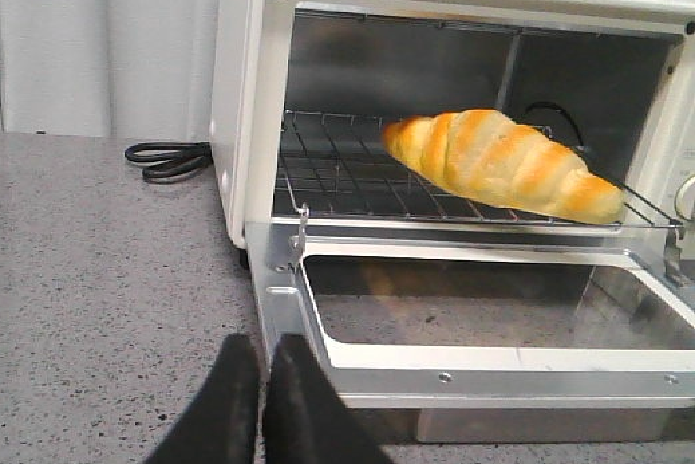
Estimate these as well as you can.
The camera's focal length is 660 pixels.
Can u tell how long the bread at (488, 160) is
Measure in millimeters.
152
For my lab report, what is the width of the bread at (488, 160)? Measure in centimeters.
5.4
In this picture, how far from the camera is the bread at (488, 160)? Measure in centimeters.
40.1
